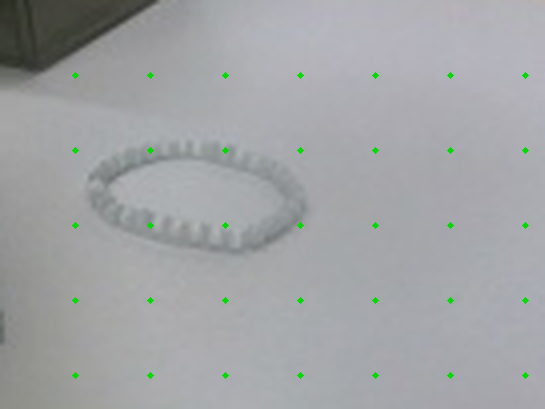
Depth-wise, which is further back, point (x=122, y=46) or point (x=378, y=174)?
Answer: point (x=122, y=46)
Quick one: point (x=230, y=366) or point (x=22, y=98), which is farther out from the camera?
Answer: point (x=22, y=98)
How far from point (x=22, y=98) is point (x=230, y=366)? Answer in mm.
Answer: approx. 176 mm
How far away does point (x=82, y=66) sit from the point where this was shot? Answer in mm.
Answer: approx. 368 mm
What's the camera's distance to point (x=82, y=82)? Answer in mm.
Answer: approx. 355 mm
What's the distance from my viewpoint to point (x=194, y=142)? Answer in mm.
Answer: approx. 307 mm
